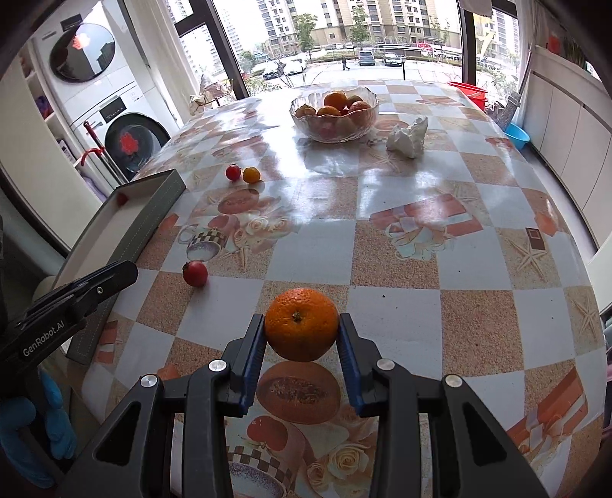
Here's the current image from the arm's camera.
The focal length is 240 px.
Width-wise, the large orange at [302, 317] comes in at 3.4 centimeters.
The camera is separated from the bowl at [351, 126] by 24.3 centimeters.
The real-world distance between the white tissue at [406, 140] and the large orange at [302, 317] is approximately 21.6 centimeters.
